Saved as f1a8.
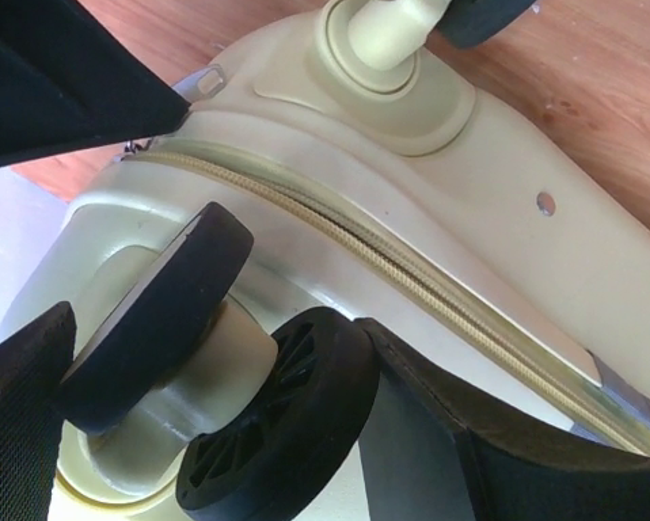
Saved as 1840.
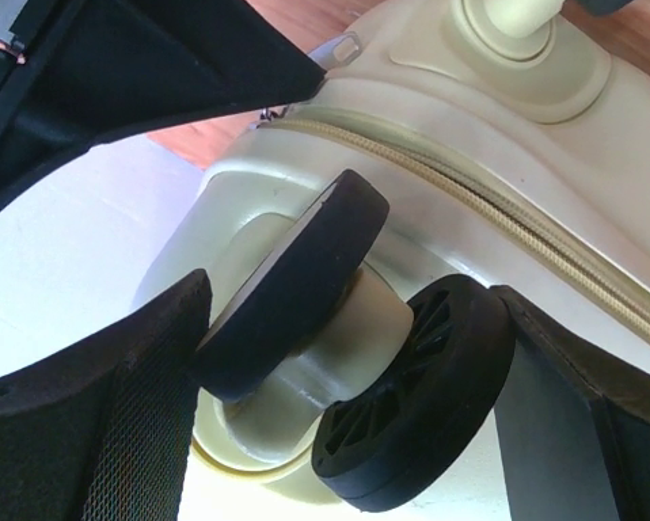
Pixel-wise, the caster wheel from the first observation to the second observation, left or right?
right
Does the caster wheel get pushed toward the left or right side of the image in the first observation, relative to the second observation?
left
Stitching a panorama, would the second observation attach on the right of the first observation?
no
